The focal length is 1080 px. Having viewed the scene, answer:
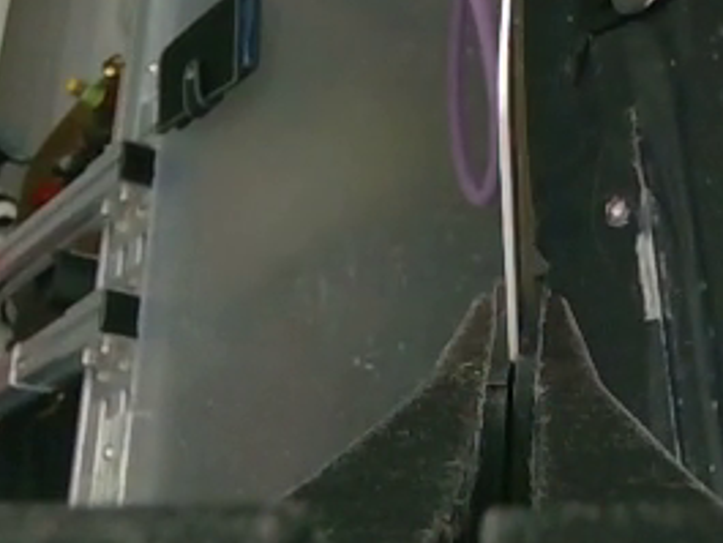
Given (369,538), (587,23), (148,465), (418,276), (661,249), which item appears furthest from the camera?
(148,465)

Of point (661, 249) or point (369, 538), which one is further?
point (661, 249)

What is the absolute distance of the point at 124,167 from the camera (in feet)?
2.707

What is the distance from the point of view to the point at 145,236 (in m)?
0.811

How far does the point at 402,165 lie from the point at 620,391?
0.205 metres

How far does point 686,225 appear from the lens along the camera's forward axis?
393mm

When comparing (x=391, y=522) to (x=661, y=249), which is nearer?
(x=391, y=522)

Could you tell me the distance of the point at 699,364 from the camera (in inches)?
14.77

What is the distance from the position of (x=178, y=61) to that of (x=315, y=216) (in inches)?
9.65

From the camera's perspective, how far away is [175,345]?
0.729 m

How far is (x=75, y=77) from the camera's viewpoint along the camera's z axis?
2.609 metres

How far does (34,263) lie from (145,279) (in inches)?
8.15

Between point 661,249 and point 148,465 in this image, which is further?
point 148,465

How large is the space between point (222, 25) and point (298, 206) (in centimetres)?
19.0

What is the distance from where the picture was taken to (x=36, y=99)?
8.332 feet

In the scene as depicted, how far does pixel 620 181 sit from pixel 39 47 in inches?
92.66

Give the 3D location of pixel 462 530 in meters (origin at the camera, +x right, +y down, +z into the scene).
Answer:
(0.007, 0.017, 0.073)

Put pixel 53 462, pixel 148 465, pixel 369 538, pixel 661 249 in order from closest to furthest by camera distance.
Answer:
pixel 369 538, pixel 661 249, pixel 148 465, pixel 53 462

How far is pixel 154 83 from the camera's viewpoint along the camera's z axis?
87.9cm

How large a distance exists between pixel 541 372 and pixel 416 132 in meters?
0.457

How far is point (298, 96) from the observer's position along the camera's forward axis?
0.675 meters

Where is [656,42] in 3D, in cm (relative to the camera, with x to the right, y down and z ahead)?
(12.1, -9.5, 42.6)

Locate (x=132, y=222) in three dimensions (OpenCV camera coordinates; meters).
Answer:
(-0.163, -0.038, 0.826)
